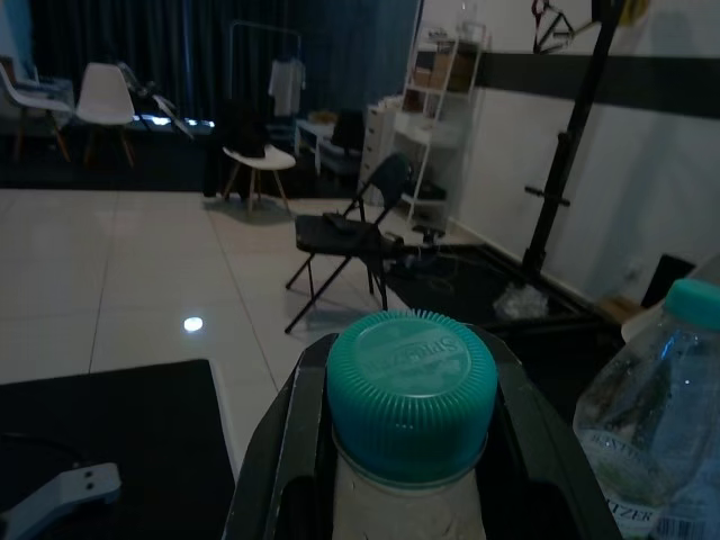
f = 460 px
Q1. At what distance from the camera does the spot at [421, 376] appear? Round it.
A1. Around 7 centimeters.

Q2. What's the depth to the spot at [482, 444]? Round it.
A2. Around 7 centimeters.

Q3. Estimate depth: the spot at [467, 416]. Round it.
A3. Around 7 centimeters.

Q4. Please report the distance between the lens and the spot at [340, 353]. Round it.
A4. Around 8 centimeters.

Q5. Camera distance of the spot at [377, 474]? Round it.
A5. Around 7 centimeters.

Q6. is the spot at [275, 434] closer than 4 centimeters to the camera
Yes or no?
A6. No.

